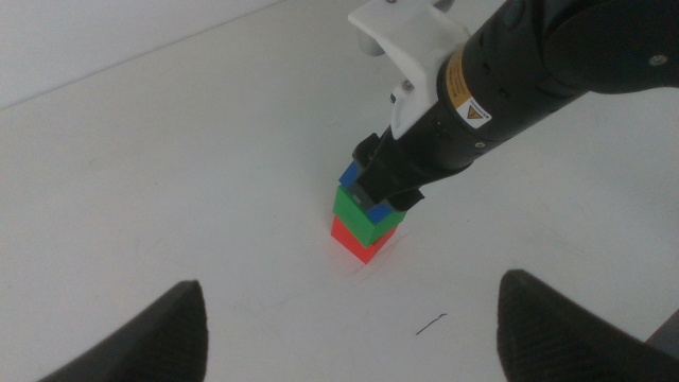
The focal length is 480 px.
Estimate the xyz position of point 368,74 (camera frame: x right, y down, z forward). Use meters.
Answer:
(0.039, -0.154, 0.637)

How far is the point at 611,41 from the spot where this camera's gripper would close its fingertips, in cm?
14.3

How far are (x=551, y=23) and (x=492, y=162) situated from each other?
0.408 m

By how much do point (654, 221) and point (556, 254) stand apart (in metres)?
0.135

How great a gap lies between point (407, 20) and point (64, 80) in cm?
44.7

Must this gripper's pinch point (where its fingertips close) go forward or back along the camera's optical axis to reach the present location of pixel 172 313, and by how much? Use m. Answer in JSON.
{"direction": "back", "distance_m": 0.020}

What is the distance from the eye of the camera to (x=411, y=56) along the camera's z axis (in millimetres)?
264

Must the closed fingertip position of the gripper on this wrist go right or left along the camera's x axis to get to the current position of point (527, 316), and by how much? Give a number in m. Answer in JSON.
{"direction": "right", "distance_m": 0.036}

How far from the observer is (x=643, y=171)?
0.592m

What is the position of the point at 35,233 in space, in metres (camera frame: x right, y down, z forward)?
(-0.307, 0.043, 0.488)

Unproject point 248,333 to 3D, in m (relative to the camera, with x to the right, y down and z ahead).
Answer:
(-0.085, 0.134, 0.452)

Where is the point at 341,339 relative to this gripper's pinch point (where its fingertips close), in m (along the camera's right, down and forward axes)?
(-0.002, 0.109, 0.335)

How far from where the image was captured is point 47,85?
54.1 centimetres

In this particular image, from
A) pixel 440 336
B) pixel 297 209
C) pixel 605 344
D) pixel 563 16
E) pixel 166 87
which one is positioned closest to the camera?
pixel 605 344

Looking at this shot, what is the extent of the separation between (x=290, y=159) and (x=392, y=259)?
16.6 cm

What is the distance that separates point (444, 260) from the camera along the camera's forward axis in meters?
0.508

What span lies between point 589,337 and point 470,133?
0.177 meters

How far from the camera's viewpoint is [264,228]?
1.677 ft

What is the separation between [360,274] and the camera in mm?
491

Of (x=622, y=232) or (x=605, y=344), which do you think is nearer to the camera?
(x=605, y=344)

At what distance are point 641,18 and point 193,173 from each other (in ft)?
1.509

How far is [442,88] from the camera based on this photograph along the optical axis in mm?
252

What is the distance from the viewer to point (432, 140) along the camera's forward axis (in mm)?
274

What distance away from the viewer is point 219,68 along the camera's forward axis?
2.070 feet

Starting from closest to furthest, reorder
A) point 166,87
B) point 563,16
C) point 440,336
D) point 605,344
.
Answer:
1. point 605,344
2. point 563,16
3. point 440,336
4. point 166,87

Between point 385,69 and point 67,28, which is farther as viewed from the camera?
point 385,69

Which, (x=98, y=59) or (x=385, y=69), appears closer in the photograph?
(x=98, y=59)
